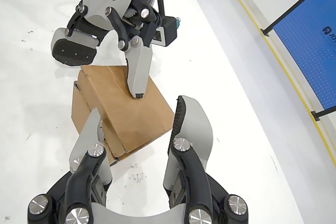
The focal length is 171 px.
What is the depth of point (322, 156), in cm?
168.1
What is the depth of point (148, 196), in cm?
21.3
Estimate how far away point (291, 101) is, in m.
1.88
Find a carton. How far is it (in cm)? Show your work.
Pixel: (143, 121)
Edge pixels: (88, 65), (142, 147)
Size in pixels = sqrt((142 - 88)^2 + (147 - 65)^2) = 98 px
Real size ≈ 8.7 cm
Depth = focal length * real size / size in pixels = 171 * 8.7 / 98 = 15.2 cm
